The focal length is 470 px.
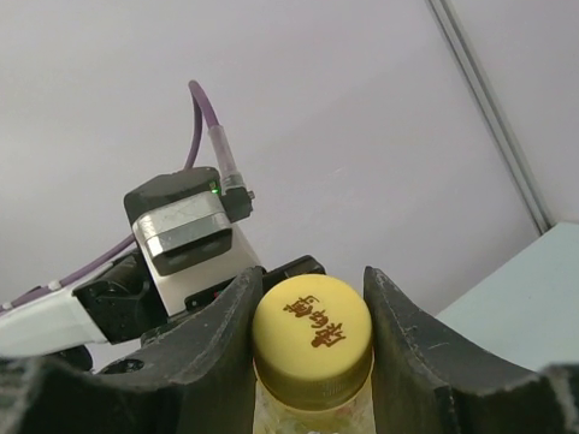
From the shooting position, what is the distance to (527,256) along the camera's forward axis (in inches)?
34.71

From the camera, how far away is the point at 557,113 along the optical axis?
30.44 inches

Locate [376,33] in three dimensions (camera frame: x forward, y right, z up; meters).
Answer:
(0.864, 0.160, 0.340)

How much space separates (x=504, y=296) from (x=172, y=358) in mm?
843

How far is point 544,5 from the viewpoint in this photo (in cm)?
68.1

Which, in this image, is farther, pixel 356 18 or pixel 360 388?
pixel 356 18

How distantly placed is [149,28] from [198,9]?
0.281 ft

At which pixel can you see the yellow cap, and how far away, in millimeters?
(313, 321), 115 millimeters

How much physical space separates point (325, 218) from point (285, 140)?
0.529 ft

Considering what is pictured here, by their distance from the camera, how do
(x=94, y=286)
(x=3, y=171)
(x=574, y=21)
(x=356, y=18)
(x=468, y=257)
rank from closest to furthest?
(x=94, y=286)
(x=574, y=21)
(x=3, y=171)
(x=356, y=18)
(x=468, y=257)

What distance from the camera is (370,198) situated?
0.894 metres

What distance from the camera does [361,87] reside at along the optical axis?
0.869 m

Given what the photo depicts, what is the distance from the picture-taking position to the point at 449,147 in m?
0.917

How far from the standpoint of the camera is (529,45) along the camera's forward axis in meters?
0.750

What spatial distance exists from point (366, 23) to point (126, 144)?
0.476m

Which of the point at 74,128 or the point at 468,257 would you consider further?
the point at 468,257

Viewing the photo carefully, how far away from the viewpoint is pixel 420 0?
2.866 feet

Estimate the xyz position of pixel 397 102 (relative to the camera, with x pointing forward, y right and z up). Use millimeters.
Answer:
(886, 206, 217)
